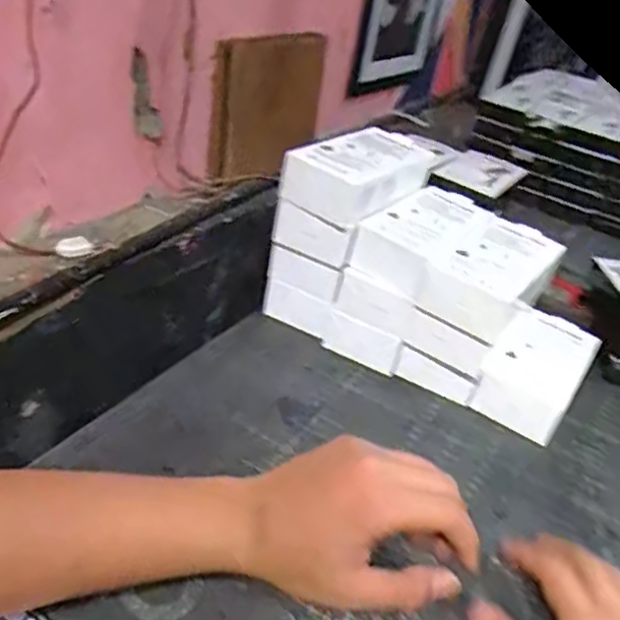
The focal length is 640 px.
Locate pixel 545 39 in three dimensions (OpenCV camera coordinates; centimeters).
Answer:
(69.8, -80.3, 189.6)

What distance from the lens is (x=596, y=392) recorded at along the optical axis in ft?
1.98

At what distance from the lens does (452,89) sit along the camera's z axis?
2.10 metres

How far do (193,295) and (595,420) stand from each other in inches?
26.38

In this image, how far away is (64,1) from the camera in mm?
709

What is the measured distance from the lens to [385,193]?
541 mm

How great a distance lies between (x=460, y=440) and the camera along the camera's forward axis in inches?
20.14

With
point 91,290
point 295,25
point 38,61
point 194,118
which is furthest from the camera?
point 295,25

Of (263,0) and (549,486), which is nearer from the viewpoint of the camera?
(549,486)

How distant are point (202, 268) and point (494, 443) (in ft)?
2.11

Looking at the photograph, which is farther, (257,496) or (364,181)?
(364,181)

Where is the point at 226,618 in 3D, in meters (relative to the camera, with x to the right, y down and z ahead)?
(-0.046, 0.170, 0.353)

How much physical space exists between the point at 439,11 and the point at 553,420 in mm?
1451

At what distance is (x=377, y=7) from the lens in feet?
4.59

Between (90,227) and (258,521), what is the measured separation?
680 millimetres

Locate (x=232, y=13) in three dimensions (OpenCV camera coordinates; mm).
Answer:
(-125, -475, 1025)

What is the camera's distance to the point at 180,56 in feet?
3.02

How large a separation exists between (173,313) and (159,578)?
0.71 meters

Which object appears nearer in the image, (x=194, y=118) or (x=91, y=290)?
(x=91, y=290)

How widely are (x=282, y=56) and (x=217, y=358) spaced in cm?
76.9

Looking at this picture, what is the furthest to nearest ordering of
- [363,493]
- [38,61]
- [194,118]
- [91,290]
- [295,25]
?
1. [295,25]
2. [194,118]
3. [91,290]
4. [38,61]
5. [363,493]

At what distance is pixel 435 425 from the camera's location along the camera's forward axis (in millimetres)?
525

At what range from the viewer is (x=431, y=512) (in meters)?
0.35
